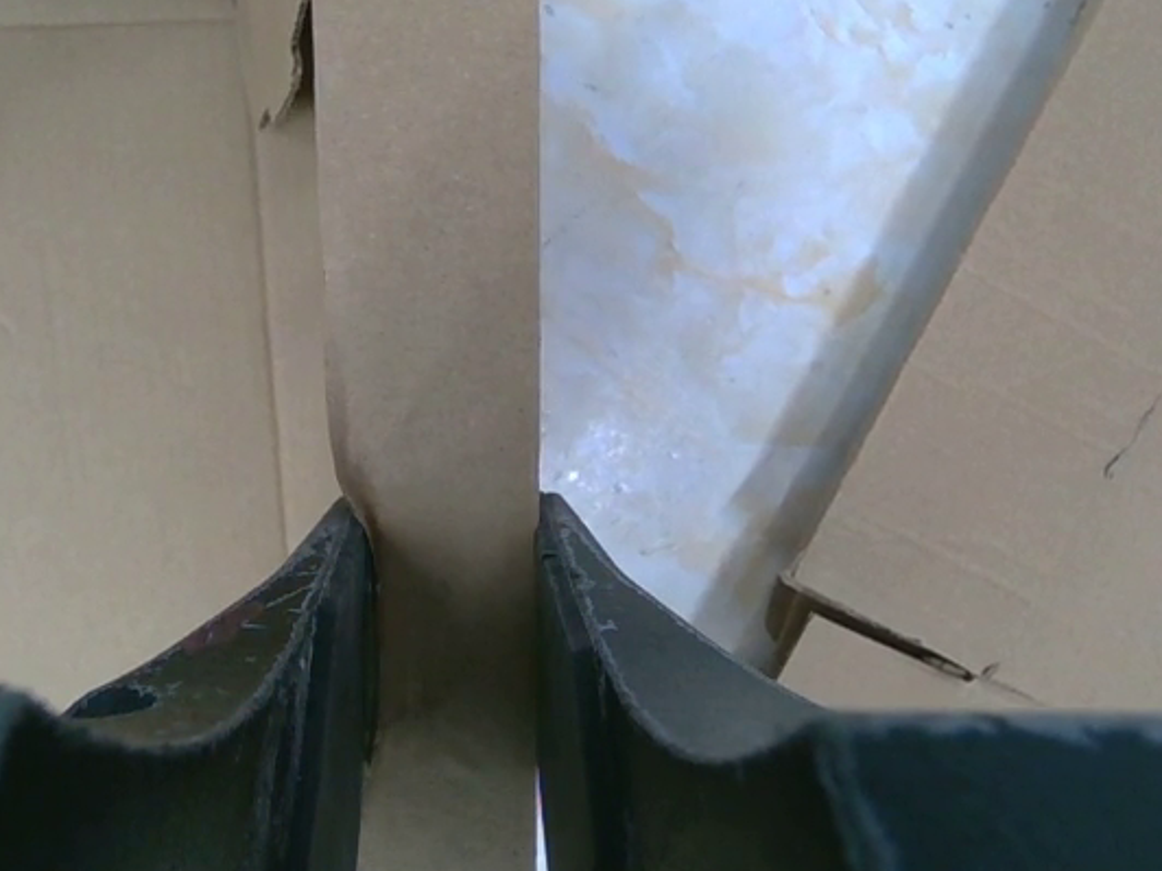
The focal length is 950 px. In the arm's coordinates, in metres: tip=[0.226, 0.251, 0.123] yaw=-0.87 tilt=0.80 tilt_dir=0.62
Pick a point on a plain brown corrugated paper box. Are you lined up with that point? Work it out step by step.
Plain brown corrugated paper box: pixel (14, 311)
Spot straight below the gripper: (456, 512)
Offset right in the picture ≈ -0.106 m
Offset up in the picture ≈ 0.031 m
Picture right, in the arm's axes = (cos(yaw), sin(yaw)) = (cos(-0.87), sin(-0.87)) = (0.645, -0.764)
Picture up, in the arm's axes = (-sin(yaw), cos(yaw)) = (0.764, 0.645)
Move = offset right * picture right + offset up * picture up = -0.106 * (0.645, -0.764) + 0.031 * (0.764, 0.645) = (-0.045, 0.101) m
Target = tip + move = (0.226, 0.251) + (-0.045, 0.101) = (0.181, 0.352) m
Length of the move = sqrt((-0.045)^2 + 0.101^2) = 0.111 m
Lined up (within 0.02 m)? 0.111 >= 0.02, so no
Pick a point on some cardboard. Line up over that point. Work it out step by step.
Cardboard: pixel (1115, 522)
Spot straight below the gripper: (456, 512)
Offset right in the picture ≈ 0.174 m
Offset up in the picture ≈ -0.021 m
Picture right, in the arm's axes = (cos(yaw), sin(yaw)) = (cos(-0.87), sin(-0.87)) = (0.645, -0.764)
Picture up, in the arm's axes = (-sin(yaw), cos(yaw)) = (0.764, 0.645)
Move = offset right * picture right + offset up * picture up = 0.174 * (0.645, -0.764) + (-0.021) * (0.764, 0.645) = (0.096, -0.146) m
Target = tip + move = (0.226, 0.251) + (0.096, -0.146) = (0.322, 0.105) m
Length of the move = sqrt(0.096^2 + (-0.146)^2) = 0.175 m
Lined up to begin with (within 0.02 m)? 0.175 >= 0.02, so no
